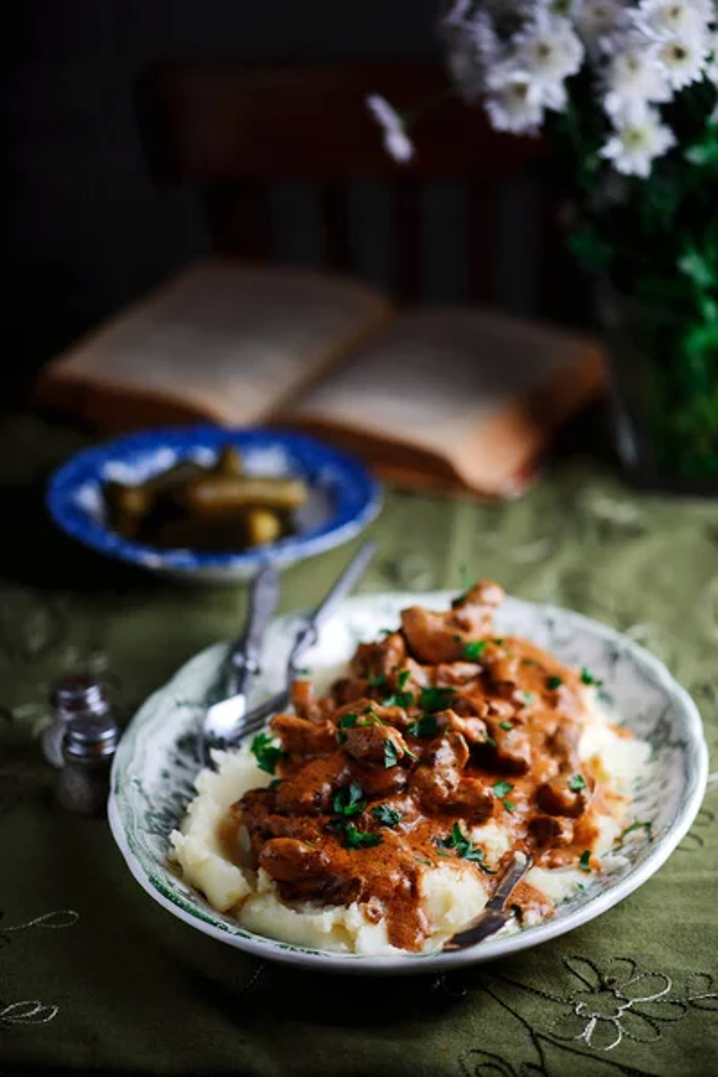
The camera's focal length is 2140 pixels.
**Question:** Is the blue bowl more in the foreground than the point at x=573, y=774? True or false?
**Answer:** False

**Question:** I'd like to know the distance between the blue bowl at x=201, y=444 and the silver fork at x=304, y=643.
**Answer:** 25.9 cm

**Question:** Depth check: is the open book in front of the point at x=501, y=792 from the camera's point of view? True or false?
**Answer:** False

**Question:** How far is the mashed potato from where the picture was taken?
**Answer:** 87.9 cm

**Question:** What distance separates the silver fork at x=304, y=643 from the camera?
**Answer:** 104.8 cm

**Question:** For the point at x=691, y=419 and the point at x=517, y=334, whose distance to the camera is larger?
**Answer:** The point at x=517, y=334

